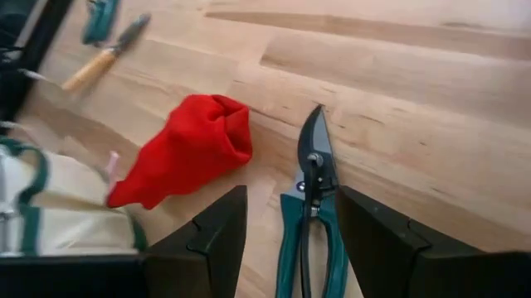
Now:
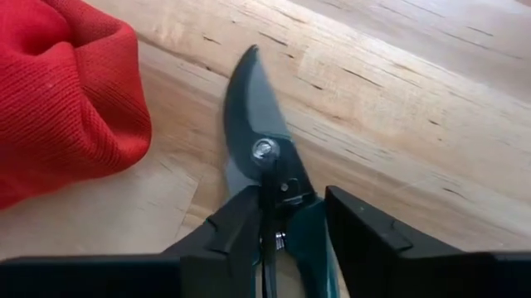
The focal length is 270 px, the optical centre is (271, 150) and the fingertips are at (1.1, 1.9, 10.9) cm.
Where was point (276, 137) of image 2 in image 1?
[323, 153]
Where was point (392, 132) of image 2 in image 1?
[390, 150]
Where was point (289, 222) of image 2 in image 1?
[322, 201]
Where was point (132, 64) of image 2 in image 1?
[246, 122]
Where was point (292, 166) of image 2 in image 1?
[328, 170]
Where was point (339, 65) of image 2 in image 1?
[357, 113]
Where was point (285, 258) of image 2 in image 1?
[316, 224]
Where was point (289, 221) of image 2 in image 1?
[322, 201]
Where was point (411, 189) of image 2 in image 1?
[405, 188]
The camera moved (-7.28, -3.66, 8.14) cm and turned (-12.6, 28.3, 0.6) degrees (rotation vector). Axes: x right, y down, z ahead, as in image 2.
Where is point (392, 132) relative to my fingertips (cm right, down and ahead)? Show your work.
Match in image 1: (390, 150)
Lens distortion: small
With the camera's turn undone = (390, 150) rotated by (12.6, -28.3, -0.6) degrees = (250, 90)
Shift in x = 250 - 392 = -142 px
Pixels from centre = 250 - 271 = -21 px
Depth = (focal length * move right - pixels from centre * move ahead) / shift = (270 * (-7.28) - (-21) * 8.14) / (-142) = (-1965.6 - (-170.94)) / (-142) = -1794.66 / (-142) = 12.6 cm
Right of the camera = (x - centre x) * depth / focal length = (392 - 271) * 12.6 / 270 = 5.6 cm
Down from the camera = (y - centre y) * depth / focal length = (132 - 150) * 12.6 / 270 = -0.8 cm
From the fingertips = (right, down, depth) - fingertips = (5.6, -0.8, 12.6) - (1.1, 1.9, 10.9) = (4.5, -2.7, 1.7) cm
Between the fingers? no
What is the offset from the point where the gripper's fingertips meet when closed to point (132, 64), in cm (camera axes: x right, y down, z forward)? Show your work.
Match in image 1: (246, 122)
Lens distortion: small
With the camera's turn undone = (246, 122) rotated by (12.6, -28.3, -0.6) degrees = (84, 47)
Shift in x = 84 - 132 = -48 px
Pixels from centre = 84 - 271 = -187 px
Depth = (focal length * move right - pixels from centre * move ahead) / shift = (270 * (-7.28) - (-187) * 8.14) / (-48) = (-1965.6 - (-1522.18)) / (-48) = -443.42 / (-48) = 9.2 cm
Right of the camera = (x - centre x) * depth / focal length = (132 - 271) * 9.2 / 270 = -4.7 cm
Down from the camera = (y - centre y) * depth / focal length = (64 - 150) * 9.2 / 270 = -2.9 cm
From the fingertips = (right, down, depth) - fingertips = (-4.7, -2.9, 9.2) - (1.1, 1.9, 10.9) = (-5.8, -4.8, -1.7) cm
Between the fingers? no
